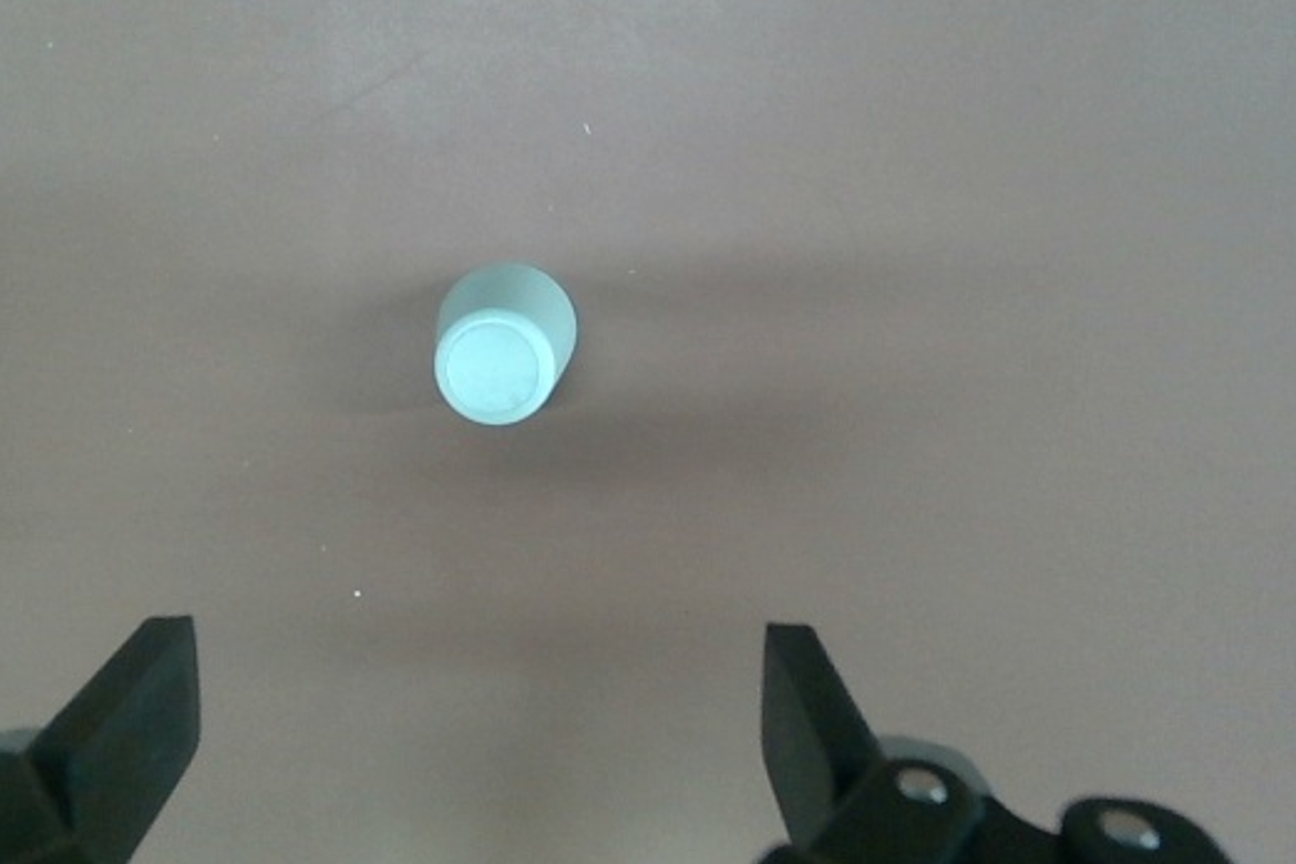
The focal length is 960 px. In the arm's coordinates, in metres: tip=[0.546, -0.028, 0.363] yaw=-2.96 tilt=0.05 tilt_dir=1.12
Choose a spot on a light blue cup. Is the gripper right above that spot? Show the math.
Light blue cup: pixel (507, 319)
Going straight down, the gripper lands at: (546, 322)
Error right in the image: about -0.017 m
Error up in the image: about 0.004 m
Image right, in the arm's axes = (cos(yaw), sin(yaw)) = (cos(-2.96), sin(-2.96)) = (-0.984, -0.181)
Image up, in the arm's axes = (-sin(yaw), cos(yaw)) = (0.181, -0.984)
Move = error right * image right + error up * image up = -0.017 * (-0.984, -0.181) + 0.004 * (0.181, -0.984) = (0.017, -0.001) m
New position = tip + move = (0.546, -0.028) + (0.017, -0.001) = (0.563, -0.029) m
Length of the move = sqrt(0.017^2 + (-0.001)^2) = 0.017 m
Lined up (within 0.02 m)? 0.017 < 0.02, so yes
